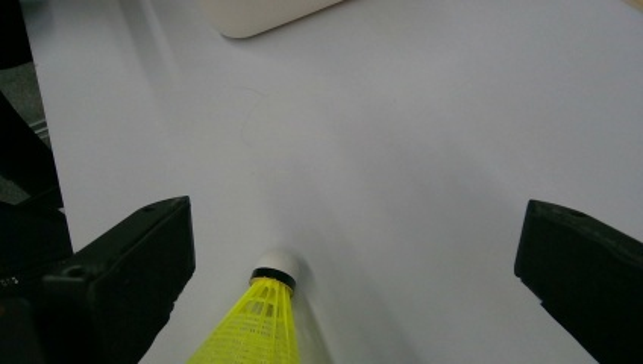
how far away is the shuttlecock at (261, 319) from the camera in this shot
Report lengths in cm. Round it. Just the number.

16

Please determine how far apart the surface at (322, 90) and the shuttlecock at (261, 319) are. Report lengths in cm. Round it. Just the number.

18

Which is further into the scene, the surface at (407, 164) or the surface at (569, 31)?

surface at (569, 31)

